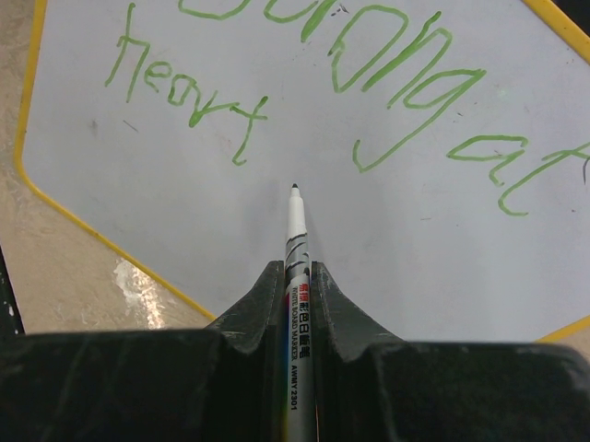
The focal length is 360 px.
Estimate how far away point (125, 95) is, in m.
0.20
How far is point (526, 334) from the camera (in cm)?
20.2
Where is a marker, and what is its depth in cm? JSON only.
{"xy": [301, 428], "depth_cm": 9.2}
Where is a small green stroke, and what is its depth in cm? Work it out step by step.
Position in the image: (338, 48)
Endpoints: (344, 28), (377, 60)
Size in pixels = sqrt((377 - 344)**2 + (60 - 28)**2) = 46 px
Actual size ~ 2.0 cm
Depth = focal length * actual size / size in pixels = 360 * 2.0 / 46 = 15.7 cm
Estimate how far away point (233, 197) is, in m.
0.21
